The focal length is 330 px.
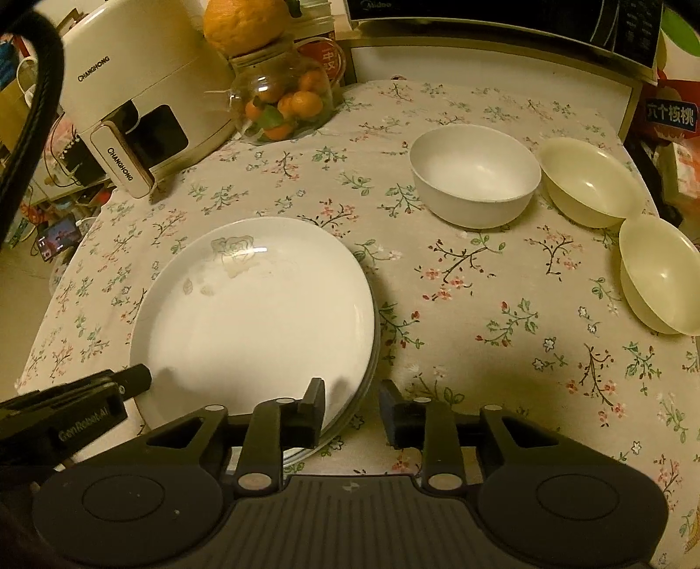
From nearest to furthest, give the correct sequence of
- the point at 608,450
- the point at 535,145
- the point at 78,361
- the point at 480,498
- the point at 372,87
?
the point at 480,498 → the point at 608,450 → the point at 78,361 → the point at 535,145 → the point at 372,87

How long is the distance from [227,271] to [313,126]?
24.3cm

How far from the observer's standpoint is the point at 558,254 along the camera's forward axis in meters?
0.224

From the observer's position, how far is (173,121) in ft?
1.025

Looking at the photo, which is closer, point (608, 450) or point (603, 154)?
point (608, 450)

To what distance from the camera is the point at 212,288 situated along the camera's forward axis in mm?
214

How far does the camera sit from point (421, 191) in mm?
235

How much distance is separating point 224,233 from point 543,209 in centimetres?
26.9

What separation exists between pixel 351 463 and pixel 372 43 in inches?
20.76

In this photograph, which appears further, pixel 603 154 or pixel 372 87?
pixel 372 87

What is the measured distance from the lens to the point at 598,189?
24.3 cm

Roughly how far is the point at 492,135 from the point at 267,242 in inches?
8.56

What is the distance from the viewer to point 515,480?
52 millimetres

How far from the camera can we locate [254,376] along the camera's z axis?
7.28 inches

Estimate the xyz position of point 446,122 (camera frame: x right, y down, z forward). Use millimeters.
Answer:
(113, -224, 333)

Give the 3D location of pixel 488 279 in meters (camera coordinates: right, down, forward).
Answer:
(0.101, -0.022, 0.226)

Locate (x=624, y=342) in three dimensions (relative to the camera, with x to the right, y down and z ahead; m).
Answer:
(0.206, 0.026, 0.180)

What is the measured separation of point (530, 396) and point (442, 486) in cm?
16.0

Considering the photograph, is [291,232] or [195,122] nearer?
[291,232]

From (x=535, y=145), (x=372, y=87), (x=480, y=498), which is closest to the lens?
(x=480, y=498)

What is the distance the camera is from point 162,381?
180mm

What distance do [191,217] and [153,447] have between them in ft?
1.053

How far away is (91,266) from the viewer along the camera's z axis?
333mm
